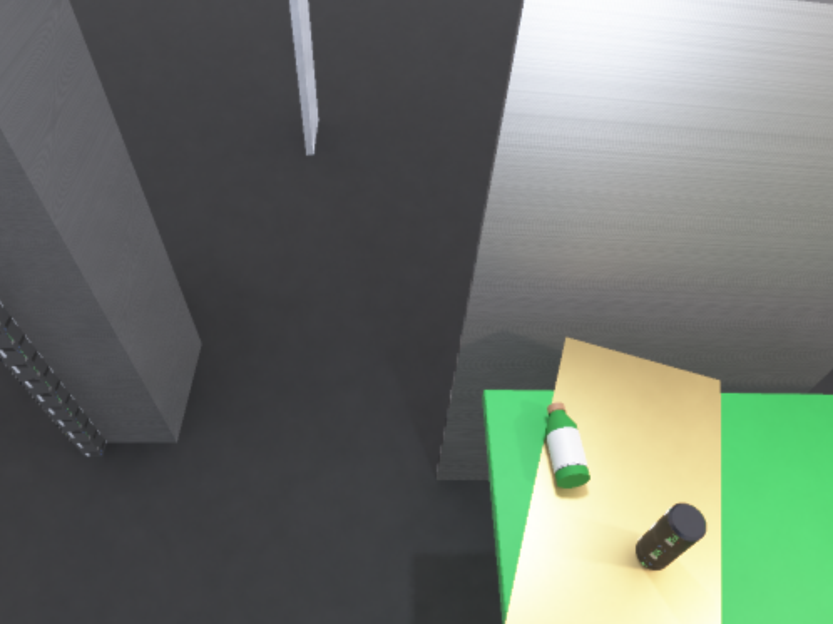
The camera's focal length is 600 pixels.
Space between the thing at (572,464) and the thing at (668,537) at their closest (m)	0.11
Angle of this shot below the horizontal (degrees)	49
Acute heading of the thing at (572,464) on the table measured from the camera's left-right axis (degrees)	86
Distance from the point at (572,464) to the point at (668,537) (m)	0.17
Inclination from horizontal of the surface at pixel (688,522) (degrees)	0
